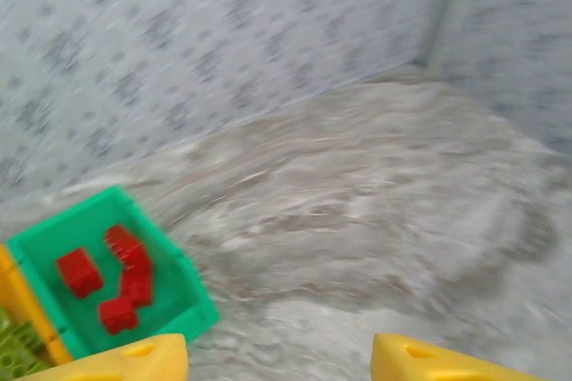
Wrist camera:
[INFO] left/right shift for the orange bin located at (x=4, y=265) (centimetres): left by 25.2
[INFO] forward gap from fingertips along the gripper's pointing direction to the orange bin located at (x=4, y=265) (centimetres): 21.3
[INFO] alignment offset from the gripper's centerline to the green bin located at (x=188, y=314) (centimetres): left by 8.4; down by 16.4
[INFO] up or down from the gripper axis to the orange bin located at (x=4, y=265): down
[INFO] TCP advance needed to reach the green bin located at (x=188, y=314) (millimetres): 207
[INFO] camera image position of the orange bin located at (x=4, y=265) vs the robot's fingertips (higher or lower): higher
